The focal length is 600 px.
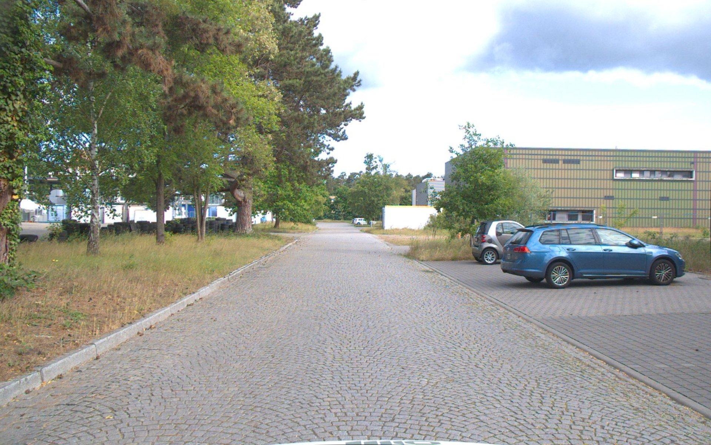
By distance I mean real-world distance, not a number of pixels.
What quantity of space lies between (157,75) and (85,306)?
470 cm

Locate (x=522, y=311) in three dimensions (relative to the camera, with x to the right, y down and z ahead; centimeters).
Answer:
(294, 160, 1091)

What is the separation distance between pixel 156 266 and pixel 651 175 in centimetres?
7856

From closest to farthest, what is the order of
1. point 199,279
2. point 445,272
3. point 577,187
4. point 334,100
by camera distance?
point 199,279 < point 445,272 < point 334,100 < point 577,187

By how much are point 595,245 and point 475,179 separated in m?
11.2

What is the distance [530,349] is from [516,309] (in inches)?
157

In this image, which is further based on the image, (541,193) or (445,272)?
(541,193)

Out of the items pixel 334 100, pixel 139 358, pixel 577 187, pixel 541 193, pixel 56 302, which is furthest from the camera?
pixel 577 187

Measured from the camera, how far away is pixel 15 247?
876cm

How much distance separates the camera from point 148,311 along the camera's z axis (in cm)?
923

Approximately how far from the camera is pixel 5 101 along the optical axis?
8412mm

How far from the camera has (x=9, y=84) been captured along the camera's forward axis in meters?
8.42

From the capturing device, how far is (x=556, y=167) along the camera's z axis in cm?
7810

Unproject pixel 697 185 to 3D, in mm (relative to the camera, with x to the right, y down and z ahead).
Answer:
(44334, -4142, 78790)

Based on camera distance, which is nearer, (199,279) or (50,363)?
(50,363)

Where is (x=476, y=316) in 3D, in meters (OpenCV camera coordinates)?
(1.90, 1.53, 9.85)

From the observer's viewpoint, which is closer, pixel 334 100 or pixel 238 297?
pixel 238 297

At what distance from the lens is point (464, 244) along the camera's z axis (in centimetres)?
2525

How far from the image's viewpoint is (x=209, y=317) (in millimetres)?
9525

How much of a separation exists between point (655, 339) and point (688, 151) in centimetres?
8124

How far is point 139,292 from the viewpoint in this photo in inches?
408

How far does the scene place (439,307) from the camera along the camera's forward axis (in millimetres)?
10751

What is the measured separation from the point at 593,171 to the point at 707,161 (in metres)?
15.3
